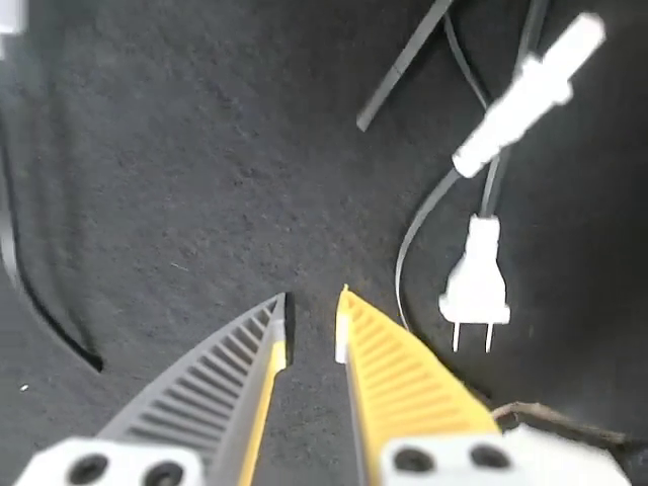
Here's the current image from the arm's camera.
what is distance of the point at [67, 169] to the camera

approx. 16.7 cm

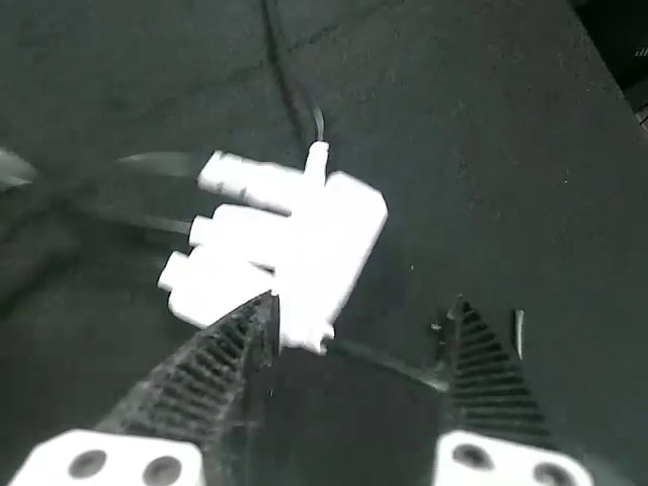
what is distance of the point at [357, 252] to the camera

approx. 19.3 cm

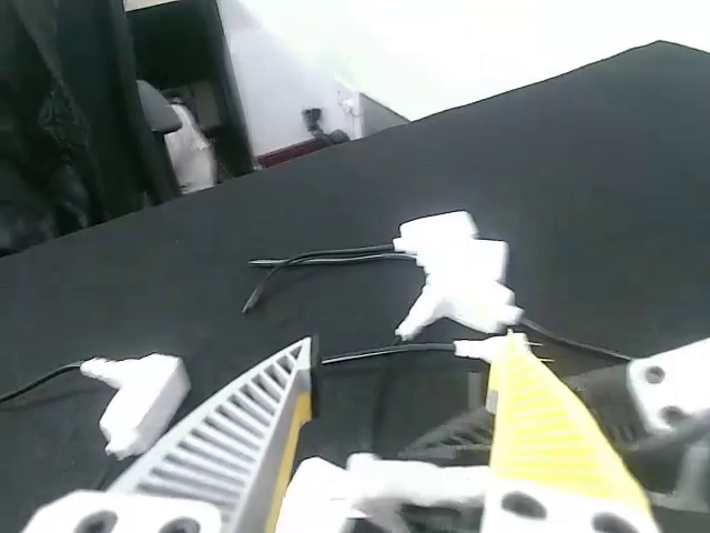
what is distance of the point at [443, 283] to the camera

approx. 32.9 cm

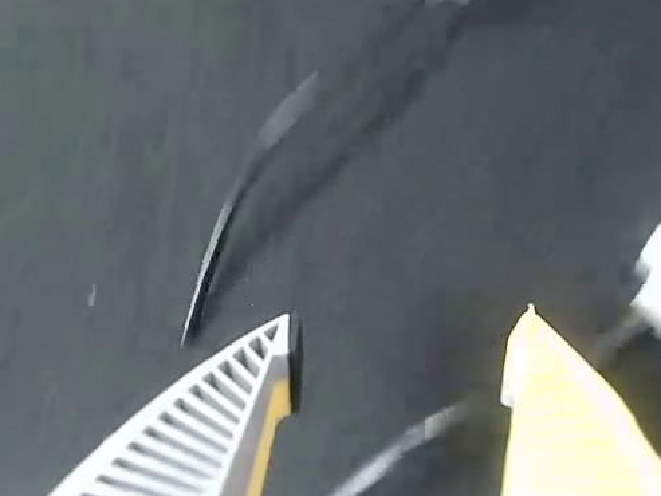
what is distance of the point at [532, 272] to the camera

approx. 17.0 cm

